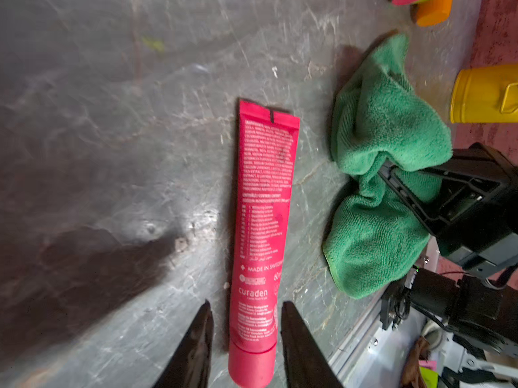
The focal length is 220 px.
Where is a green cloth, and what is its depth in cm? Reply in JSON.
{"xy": [386, 123], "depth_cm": 14.8}
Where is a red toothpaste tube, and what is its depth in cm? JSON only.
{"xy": [268, 138], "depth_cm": 12.3}
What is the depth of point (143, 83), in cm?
8.9
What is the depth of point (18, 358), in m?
0.08
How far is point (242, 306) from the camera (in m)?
0.12
